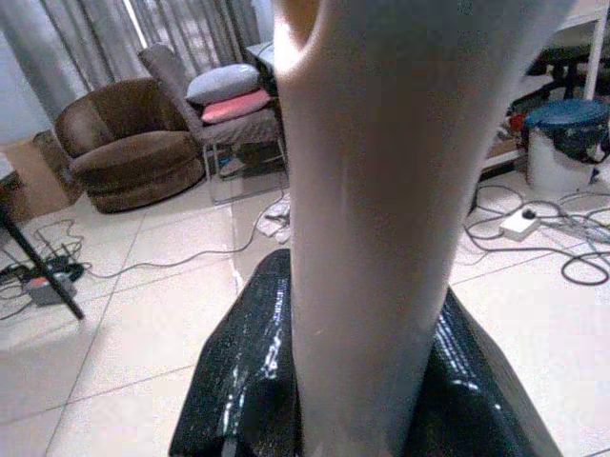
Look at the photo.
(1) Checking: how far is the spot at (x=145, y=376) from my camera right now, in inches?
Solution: approximately 42.9 in
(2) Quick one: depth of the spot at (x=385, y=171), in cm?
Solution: approximately 5.6 cm
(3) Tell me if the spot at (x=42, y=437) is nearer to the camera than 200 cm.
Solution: yes
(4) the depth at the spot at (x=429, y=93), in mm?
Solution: approximately 53 mm
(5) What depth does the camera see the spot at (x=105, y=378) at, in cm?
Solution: approximately 111.8 cm
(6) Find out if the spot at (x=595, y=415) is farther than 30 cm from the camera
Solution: yes
